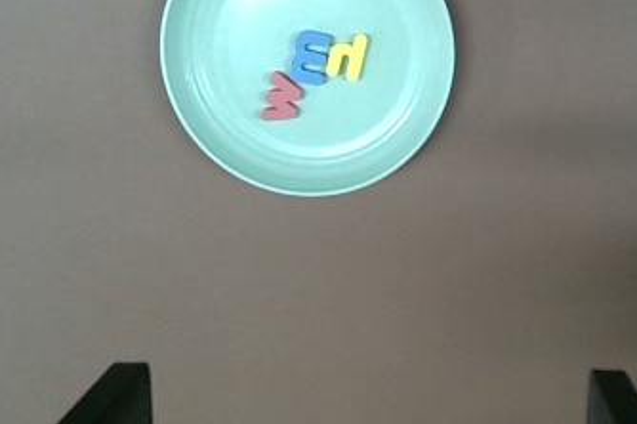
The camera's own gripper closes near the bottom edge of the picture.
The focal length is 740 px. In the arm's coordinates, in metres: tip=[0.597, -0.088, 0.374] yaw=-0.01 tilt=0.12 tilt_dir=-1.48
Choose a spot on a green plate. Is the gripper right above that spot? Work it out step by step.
Green plate: pixel (355, 104)
Where the gripper would land: (397, 104)
Error right in the picture ~ -0.030 m
Error up in the picture ~ 0.001 m
Picture right, in the arm's axes = (cos(yaw), sin(yaw)) = (cos(-0.01), sin(-0.01)) = (1.000, -0.010)
Picture up, in the arm's axes = (-sin(yaw), cos(yaw)) = (0.010, 1.000)
Move = error right * picture right + error up * picture up = -0.030 * (1.000, -0.010) + 0.001 * (0.010, 1.000) = (-0.030, 0.001) m
Goal = tip + move = (0.597, -0.088) + (-0.030, 0.001) = (0.567, -0.087) m
Length of the move = sqrt((-0.030)**2 + 0.001**2) = 0.030 m
Lined up (within 0.02 m)? 0.030 >= 0.02, so no
